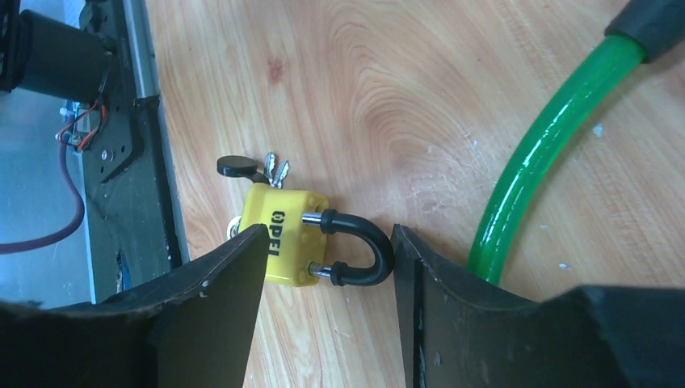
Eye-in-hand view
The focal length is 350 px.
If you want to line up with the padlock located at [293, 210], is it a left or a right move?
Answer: left
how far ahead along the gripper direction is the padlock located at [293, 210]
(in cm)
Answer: 1.2 cm
